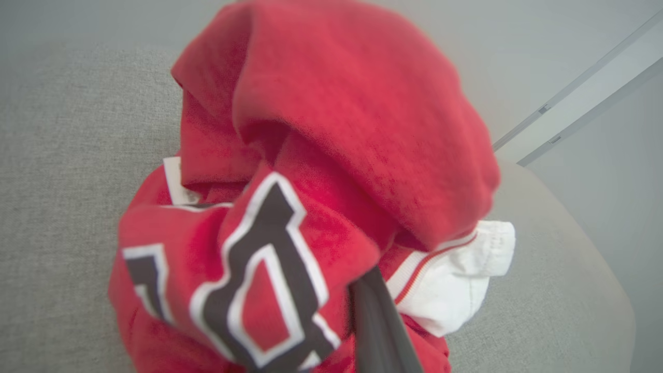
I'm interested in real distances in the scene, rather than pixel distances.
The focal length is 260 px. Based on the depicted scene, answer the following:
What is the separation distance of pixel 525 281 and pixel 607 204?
675 mm

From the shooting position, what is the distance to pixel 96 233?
10.7 centimetres

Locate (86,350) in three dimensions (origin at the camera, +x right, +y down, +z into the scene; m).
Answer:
(-0.084, 0.057, 0.084)

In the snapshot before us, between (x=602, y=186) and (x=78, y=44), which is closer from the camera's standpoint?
(x=78, y=44)

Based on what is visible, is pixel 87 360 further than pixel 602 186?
No

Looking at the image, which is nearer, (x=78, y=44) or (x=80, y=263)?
(x=80, y=263)

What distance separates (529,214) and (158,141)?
42.9cm

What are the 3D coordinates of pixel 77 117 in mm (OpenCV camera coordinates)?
(-141, -39, 138)

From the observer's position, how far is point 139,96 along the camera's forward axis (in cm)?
16.4

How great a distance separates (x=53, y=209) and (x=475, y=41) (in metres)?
0.747

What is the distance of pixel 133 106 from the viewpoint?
0.157 metres

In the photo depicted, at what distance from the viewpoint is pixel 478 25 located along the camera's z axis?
548 millimetres

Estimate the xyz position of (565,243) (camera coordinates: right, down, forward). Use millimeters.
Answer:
(345, 83, 357)

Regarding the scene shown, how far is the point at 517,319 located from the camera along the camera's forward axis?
0.656ft

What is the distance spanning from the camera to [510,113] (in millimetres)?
721

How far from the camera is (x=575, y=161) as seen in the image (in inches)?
27.30

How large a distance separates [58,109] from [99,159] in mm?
46

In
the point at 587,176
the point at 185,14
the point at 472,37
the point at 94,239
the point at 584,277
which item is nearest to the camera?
the point at 94,239

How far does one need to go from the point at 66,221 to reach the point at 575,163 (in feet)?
3.299

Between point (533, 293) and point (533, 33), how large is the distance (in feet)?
2.144

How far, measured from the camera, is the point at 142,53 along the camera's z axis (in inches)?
7.76

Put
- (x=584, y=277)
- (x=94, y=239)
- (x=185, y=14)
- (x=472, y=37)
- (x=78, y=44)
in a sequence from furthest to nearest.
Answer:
(x=472, y=37) → (x=185, y=14) → (x=584, y=277) → (x=78, y=44) → (x=94, y=239)

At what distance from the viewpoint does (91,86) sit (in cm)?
15.5
